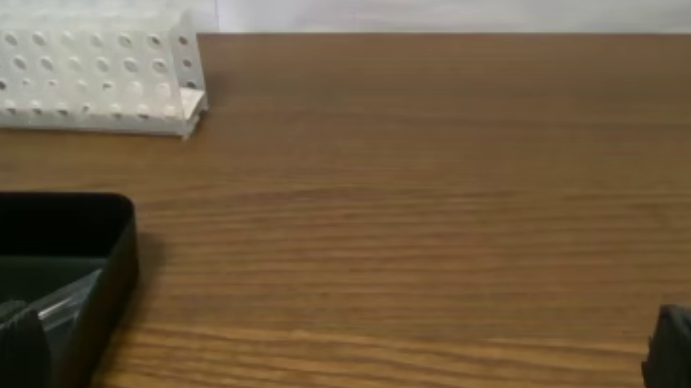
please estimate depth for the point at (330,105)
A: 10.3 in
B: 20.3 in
B
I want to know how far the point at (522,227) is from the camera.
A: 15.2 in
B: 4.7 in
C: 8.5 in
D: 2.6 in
A
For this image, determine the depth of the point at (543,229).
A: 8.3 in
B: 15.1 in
B
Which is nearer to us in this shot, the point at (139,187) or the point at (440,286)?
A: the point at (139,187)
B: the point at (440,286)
B
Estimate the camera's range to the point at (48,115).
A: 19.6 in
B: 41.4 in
A
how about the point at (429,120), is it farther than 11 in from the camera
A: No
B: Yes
B
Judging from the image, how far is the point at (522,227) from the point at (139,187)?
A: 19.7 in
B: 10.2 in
B
